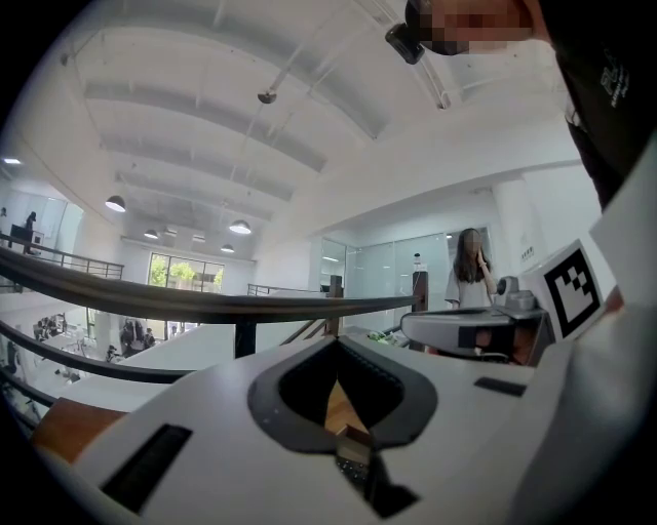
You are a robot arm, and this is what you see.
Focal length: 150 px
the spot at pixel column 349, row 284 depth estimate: 4.4 meters
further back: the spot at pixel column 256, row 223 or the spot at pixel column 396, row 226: the spot at pixel column 256, row 223
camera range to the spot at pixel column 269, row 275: 4.9 meters
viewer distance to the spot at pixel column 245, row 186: 3.4 meters
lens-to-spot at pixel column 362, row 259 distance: 4.4 meters
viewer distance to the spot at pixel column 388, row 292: 3.7 meters
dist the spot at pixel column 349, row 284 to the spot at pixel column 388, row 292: 1.1 meters
